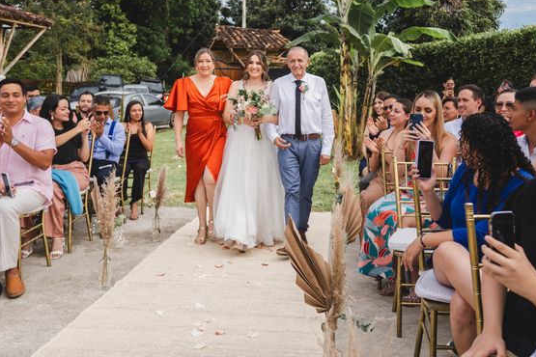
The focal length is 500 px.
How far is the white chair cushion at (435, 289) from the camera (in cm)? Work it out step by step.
Opposite edges: (414, 291), (453, 291)
Actual span ≈ 20.3 cm
Span in pixels = 453 - 414 = 39 px
Distance from the camera = focal length × actual span / span in pixels = 500 × 20.3 / 39 = 260.3 cm
